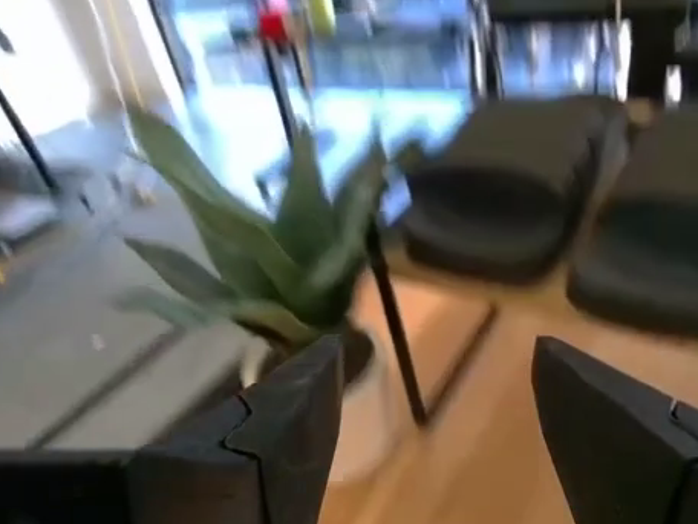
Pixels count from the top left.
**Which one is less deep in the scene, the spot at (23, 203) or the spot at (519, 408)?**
spot at (519, 408)

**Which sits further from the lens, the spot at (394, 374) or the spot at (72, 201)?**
spot at (72, 201)

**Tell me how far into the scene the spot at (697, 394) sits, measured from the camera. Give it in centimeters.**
33.1

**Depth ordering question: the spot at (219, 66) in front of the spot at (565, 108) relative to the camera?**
No.

